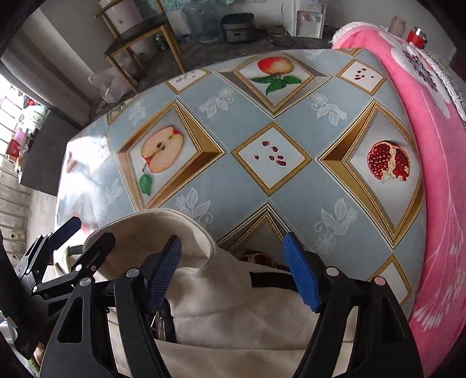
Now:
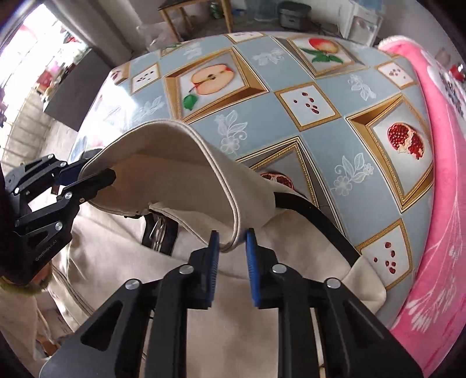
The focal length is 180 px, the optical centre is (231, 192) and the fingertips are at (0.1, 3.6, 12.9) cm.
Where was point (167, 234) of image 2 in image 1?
[165, 321]
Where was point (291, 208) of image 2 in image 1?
[274, 287]
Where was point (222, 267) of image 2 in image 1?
[224, 343]
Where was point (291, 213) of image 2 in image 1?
[275, 291]
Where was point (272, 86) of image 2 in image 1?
[228, 144]
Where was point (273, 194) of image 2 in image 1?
[249, 275]
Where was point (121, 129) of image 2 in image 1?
[91, 222]
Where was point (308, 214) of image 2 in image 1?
[291, 287]
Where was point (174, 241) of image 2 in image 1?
[173, 328]
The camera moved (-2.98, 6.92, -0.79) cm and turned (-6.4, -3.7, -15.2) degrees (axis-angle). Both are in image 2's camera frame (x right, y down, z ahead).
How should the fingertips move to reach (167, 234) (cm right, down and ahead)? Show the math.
Same point in image 1: (165, 321)
Lens distortion: too large to triangulate
Depth ≈ 18.7 cm
Right of the camera ≈ -7.0 cm
Down from the camera ≈ 4.7 cm
Offset = (right, down, depth) − fingertips = (-7.0, 4.7, 18.7) − (0.1, 3.6, 12.9) = (-7.1, 1.1, 5.8) cm
Between the fingers? no
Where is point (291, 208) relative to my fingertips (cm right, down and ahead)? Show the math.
Same point in image 1: (274, 287)
Lens distortion: too large to triangulate
Depth ≈ 16.8 cm
Right of the camera ≈ 5.9 cm
Down from the camera ≈ 1.6 cm
Offset = (right, down, depth) − fingertips = (5.9, 1.6, 16.8) − (0.1, 3.6, 12.9) = (5.8, -2.0, 3.9) cm
Between the fingers? no
